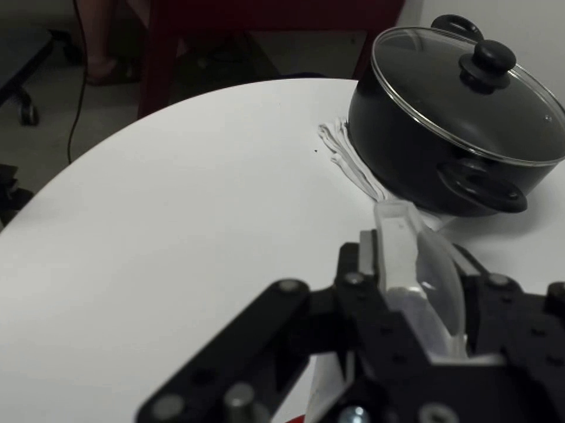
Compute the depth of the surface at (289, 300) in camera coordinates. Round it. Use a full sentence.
The surface at (289, 300) has a depth from the camera of 12 centimetres.
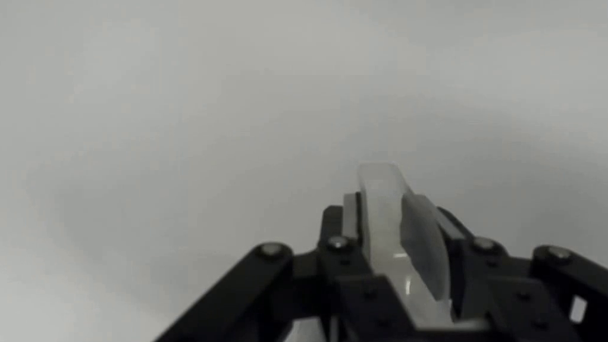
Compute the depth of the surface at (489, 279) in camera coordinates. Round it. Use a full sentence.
The surface at (489, 279) has a depth from the camera of 11 centimetres.
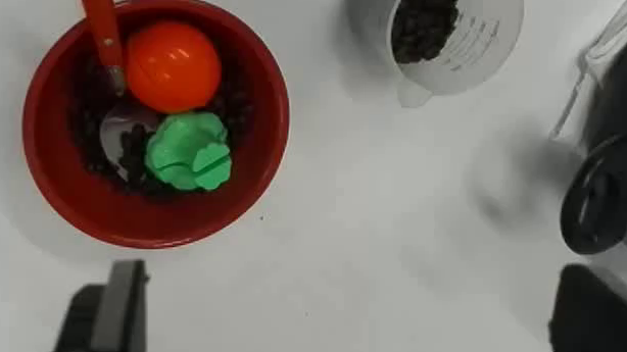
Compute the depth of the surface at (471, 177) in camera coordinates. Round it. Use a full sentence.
The surface at (471, 177) has a depth from the camera of 60 centimetres.
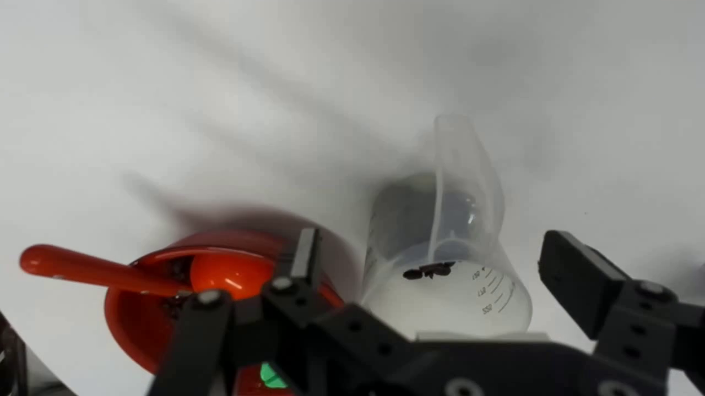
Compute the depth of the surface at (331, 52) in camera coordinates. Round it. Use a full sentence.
The surface at (331, 52) has a depth from the camera of 21 centimetres.
